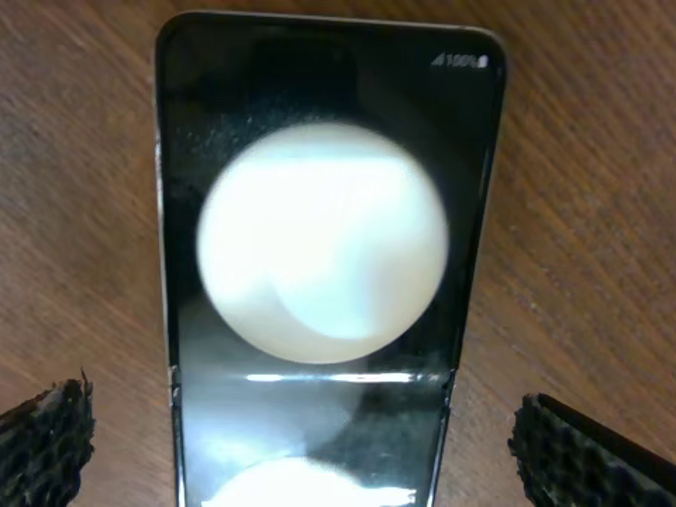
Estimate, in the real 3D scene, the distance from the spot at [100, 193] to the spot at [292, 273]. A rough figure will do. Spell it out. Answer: five centimetres
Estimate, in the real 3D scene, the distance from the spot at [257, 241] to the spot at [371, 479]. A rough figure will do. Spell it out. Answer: eight centimetres
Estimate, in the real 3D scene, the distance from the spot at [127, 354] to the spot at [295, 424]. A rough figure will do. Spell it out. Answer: five centimetres
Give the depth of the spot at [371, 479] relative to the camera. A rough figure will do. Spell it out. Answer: thirteen centimetres
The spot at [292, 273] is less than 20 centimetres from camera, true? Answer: yes
